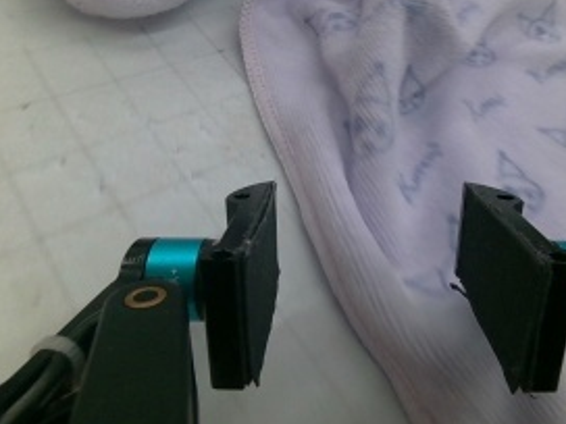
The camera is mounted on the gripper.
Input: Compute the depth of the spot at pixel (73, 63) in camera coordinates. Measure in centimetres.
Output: Roughly 15.6 cm.
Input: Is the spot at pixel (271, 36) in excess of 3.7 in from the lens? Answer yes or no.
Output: Yes.
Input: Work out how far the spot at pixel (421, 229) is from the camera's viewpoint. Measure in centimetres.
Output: The depth is 11.3 cm.
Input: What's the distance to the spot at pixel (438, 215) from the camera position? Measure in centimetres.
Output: I'd estimate 11.7 cm.
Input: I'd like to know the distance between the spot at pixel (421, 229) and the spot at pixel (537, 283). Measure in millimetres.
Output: About 47 mm.
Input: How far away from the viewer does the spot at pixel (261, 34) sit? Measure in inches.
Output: Close to 6.4 in.
